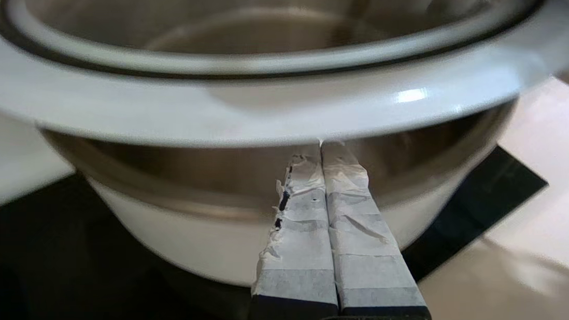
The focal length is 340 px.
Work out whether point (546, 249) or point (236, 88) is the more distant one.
Point (546, 249) is the farther one.

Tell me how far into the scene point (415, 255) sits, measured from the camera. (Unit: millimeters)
Around 255 millimeters.

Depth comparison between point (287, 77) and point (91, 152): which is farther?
Point (91, 152) is farther.

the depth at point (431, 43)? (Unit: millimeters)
Looks like 126 millimeters.

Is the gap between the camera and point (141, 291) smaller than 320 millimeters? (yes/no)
yes

